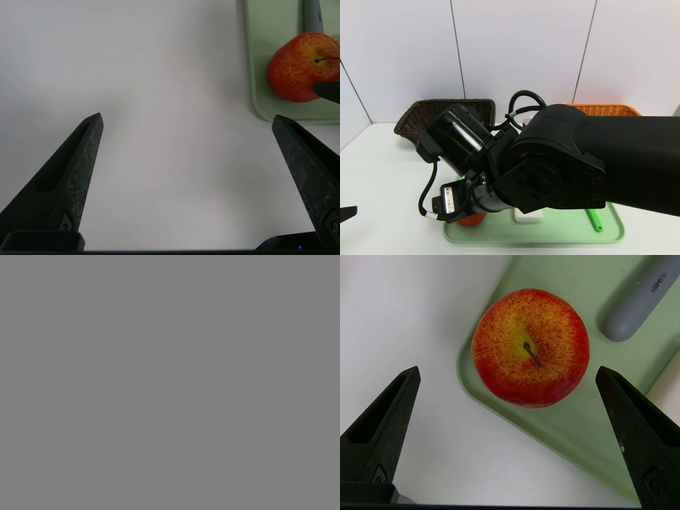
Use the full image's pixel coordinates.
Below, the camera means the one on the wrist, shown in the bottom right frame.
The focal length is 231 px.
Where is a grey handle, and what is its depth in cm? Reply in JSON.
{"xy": [639, 297], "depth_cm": 16.0}
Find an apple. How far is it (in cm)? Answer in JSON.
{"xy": [530, 348], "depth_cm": 14.3}
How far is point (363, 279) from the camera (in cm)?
23.6
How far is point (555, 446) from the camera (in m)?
0.206
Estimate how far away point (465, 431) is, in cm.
22.8
